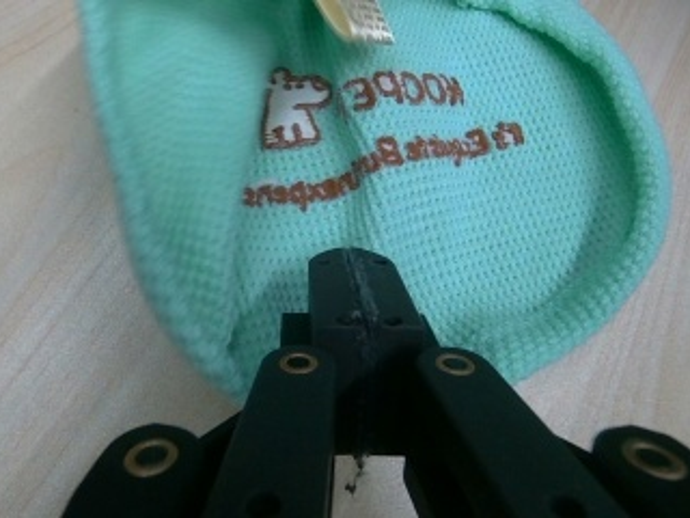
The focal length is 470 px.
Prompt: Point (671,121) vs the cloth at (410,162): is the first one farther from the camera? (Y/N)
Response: Y

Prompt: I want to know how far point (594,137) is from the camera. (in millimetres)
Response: 126

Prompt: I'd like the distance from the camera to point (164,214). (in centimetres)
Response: 9.3

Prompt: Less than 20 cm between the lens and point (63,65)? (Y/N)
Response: Y

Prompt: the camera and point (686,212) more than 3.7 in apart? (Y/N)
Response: Y

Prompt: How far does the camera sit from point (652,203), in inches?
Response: 4.7

